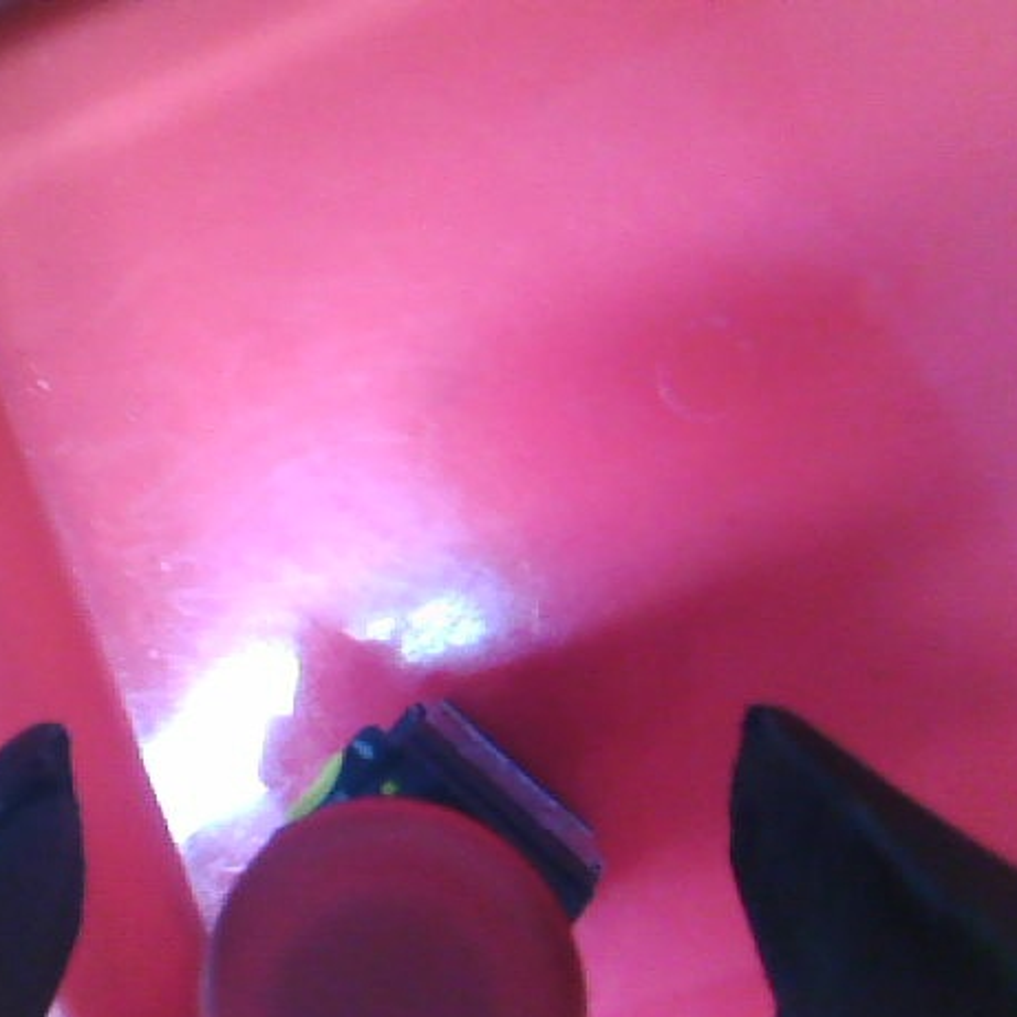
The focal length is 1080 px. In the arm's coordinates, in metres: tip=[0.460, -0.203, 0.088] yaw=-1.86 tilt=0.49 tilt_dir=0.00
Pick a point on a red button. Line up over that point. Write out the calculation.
Red button: pixel (398, 929)
Going straight down, the gripper lands at: (429, 802)
Error right in the picture ≈ 0.000 m
Error up in the picture ≈ -0.009 m
Picture right, in the arm's axes = (cos(yaw), sin(yaw)) = (cos(-1.86), sin(-1.86)) = (-0.285, -0.958)
Picture up, in the arm's axes = (-sin(yaw), cos(yaw)) = (0.958, -0.285)
Move = error right × picture right + error up × picture up = 0.000 × (-0.285, -0.958) + (-0.009) × (0.958, -0.285) = (-0.009, 0.003) m
New position = tip + move = (0.460, -0.203) + (-0.009, 0.003) = (0.451, -0.200) m
Distance to move = √((-0.009)² + 0.003²) = 0.009 m
Lined up to begin with (within 0.02 m)? 0.009 < 0.02, so yes
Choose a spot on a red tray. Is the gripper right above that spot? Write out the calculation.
Red tray: pixel (629, 356)
Going straight down, the gripper lands at: (429, 802)
Error right in the picture ≈ 0.025 m
Error up in the picture ≈ 0.062 m
Picture right, in the arm's axes = (cos(yaw), sin(yaw)) = (cos(-1.86), sin(-1.86)) = (-0.285, -0.958)
Picture up, in the arm's axes = (-sin(yaw), cos(yaw)) = (0.958, -0.285)
Move = error right × picture right + error up × picture up = 0.025 × (-0.285, -0.958) + 0.062 × (0.958, -0.285) = (0.052, -0.042) m
New position = tip + move = (0.460, -0.203) + (0.052, -0.042) = (0.512, -0.245) m
Distance to move = √(0.052² + (-0.042)²) = 0.067 m
Lined up (within 0.02 m)? 0.067 ≥ 0.02, so no
